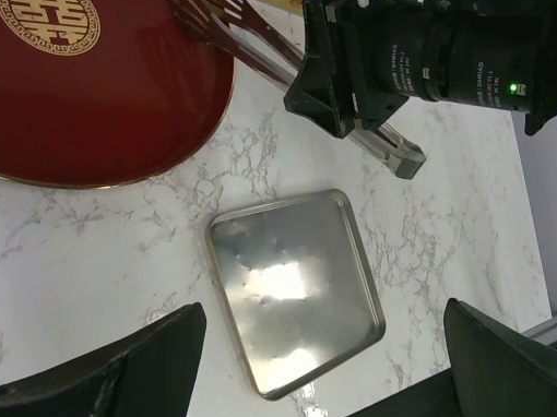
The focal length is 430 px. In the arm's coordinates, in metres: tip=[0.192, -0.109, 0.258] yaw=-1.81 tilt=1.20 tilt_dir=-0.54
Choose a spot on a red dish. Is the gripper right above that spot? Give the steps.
Red dish: at (95, 93)
Where the gripper would land: (134, 333)
Gap right in the picture ≈ -0.051 m
Gap up in the picture ≈ 0.193 m
Picture right, in the arm's axes = (cos(yaw), sin(yaw)) = (cos(-1.81), sin(-1.81)) = (-0.237, -0.972)
Picture up, in the arm's axes = (-sin(yaw), cos(yaw)) = (0.972, -0.237)
Move = gap right × picture right + gap up × picture up = -0.051 × (-0.237, -0.972) + 0.193 × (0.972, -0.237) = (0.200, 0.004) m
Target = tip + move = (0.192, -0.109) + (0.200, 0.004) = (0.392, -0.105) m
Length of the move = √(0.200² + 0.004²) = 0.200 m
Lined up (within 0.02 m)? 0.200 ≥ 0.02, so no
